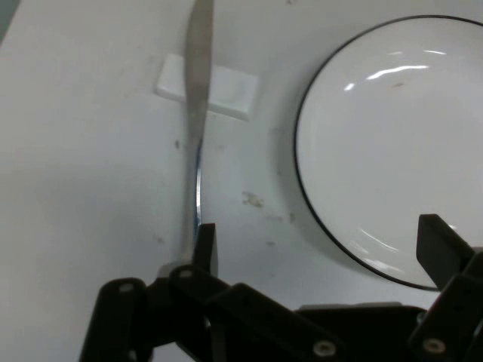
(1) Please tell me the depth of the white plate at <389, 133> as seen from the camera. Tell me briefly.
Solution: About 12.9 inches from the camera.
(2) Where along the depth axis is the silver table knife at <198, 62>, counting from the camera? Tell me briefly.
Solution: Roughly 13.5 inches from the viewpoint.
